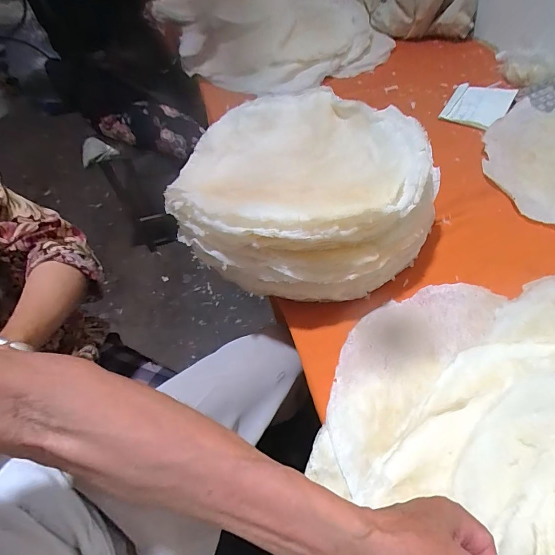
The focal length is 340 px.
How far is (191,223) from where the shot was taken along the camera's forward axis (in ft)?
1.439

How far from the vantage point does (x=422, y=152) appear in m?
0.439

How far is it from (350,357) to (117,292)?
104.5 cm

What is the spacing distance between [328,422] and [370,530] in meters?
0.172

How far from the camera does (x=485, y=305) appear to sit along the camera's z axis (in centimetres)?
45.2

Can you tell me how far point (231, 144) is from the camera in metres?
0.576

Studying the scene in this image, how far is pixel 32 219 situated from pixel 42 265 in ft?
0.247

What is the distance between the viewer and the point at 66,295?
0.541 meters

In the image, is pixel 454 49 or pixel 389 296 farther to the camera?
pixel 454 49

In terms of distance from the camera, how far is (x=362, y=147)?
514 mm

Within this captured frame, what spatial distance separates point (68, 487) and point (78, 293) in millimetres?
282

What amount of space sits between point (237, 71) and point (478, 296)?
2.704 feet

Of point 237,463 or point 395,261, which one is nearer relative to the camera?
point 237,463

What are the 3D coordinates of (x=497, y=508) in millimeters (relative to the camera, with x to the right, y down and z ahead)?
(195, 203, 279)

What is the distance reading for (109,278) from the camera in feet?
4.309

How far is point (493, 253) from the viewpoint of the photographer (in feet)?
1.715

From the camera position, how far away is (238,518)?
0.226 metres

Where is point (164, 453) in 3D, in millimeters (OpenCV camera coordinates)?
(-72, 116, 229)

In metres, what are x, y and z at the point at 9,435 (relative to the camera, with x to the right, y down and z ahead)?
(-0.155, 0.093, 0.214)

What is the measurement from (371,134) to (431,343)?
1.049ft

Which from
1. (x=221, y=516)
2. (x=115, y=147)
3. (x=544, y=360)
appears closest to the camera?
(x=221, y=516)

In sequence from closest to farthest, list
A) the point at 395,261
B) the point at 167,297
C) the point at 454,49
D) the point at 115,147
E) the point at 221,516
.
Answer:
the point at 221,516
the point at 395,261
the point at 454,49
the point at 115,147
the point at 167,297

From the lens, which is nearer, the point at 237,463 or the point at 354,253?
the point at 237,463
